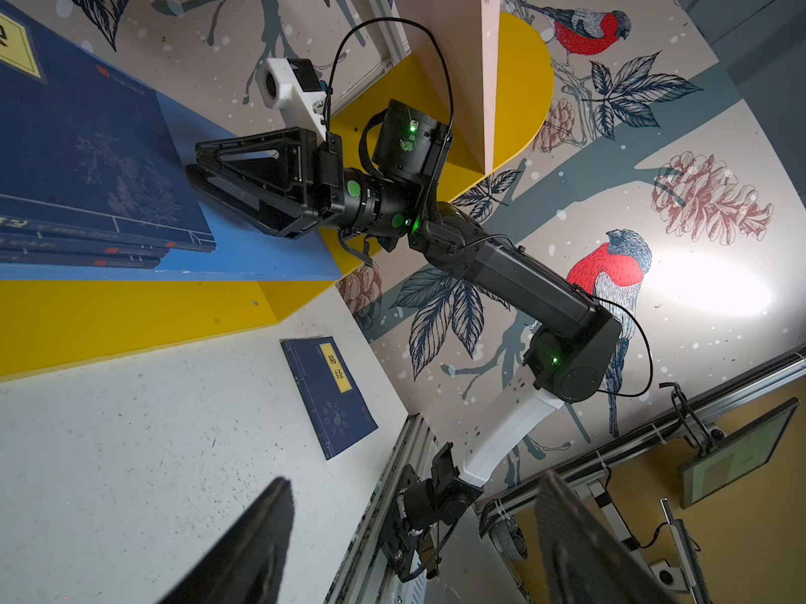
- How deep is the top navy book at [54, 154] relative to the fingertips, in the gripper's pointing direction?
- The top navy book at [54, 154]: 0.125 meters.
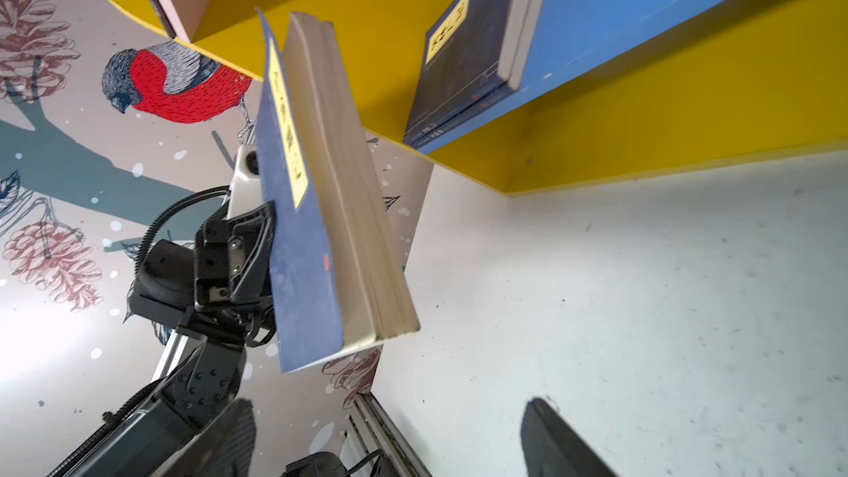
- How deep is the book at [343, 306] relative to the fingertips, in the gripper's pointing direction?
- The book at [343, 306]: 0.077 meters.
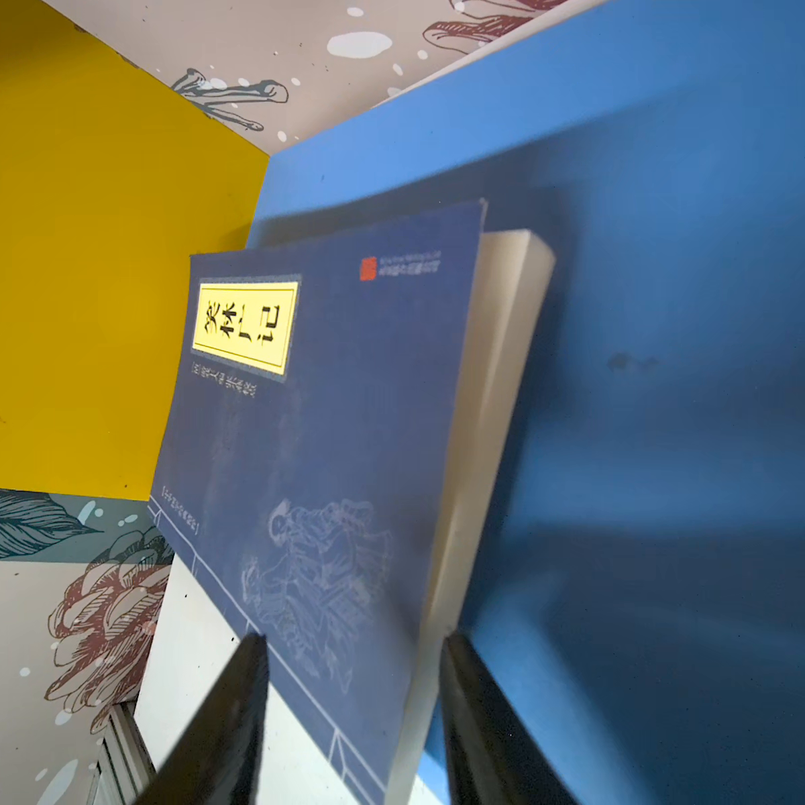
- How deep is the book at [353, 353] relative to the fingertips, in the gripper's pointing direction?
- The book at [353, 353]: 0.055 meters.
